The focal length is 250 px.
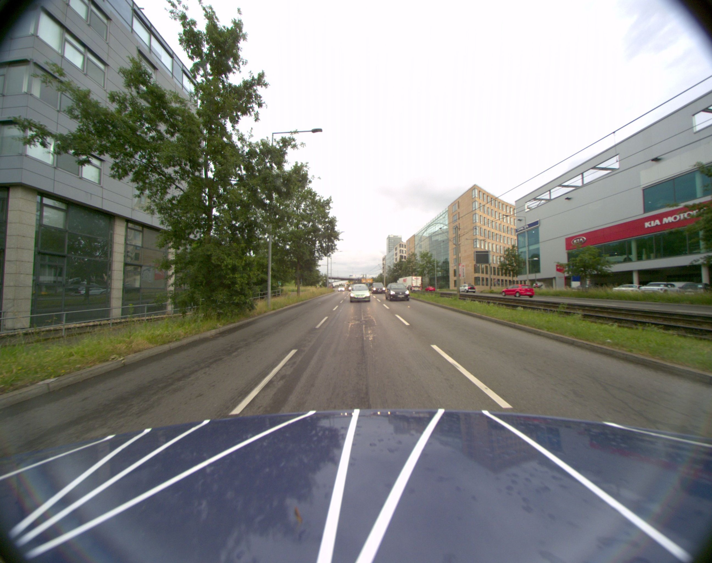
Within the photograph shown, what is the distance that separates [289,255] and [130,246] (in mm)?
13211

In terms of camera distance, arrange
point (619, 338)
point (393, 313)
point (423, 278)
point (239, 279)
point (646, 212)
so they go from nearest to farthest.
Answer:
point (619, 338)
point (239, 279)
point (393, 313)
point (646, 212)
point (423, 278)

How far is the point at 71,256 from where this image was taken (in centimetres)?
1568

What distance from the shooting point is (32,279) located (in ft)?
45.0

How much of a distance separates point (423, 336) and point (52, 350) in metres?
9.67

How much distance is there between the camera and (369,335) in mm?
7964

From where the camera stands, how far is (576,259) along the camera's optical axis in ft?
90.9

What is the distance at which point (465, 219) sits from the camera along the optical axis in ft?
240

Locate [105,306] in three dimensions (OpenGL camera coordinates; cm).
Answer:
(-1775, -157, -1758)

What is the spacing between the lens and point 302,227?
85.7 ft

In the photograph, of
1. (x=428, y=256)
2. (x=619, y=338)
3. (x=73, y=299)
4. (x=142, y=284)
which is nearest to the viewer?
(x=619, y=338)

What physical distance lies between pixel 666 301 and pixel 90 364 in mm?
32553

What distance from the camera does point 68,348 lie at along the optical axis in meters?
6.94

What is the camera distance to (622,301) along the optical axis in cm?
2213

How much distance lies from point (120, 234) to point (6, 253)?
5.88m

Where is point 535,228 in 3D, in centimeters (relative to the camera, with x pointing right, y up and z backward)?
(3375, 1049, -4742)

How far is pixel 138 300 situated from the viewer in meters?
20.1

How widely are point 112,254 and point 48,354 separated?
16.9 meters

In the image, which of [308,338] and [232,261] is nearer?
[308,338]

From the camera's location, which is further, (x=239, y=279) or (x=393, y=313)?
(x=393, y=313)

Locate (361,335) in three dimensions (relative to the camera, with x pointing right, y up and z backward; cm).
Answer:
(14, -165, -804)

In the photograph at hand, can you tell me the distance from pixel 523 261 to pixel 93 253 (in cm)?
4742

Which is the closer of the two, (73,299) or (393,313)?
(393,313)
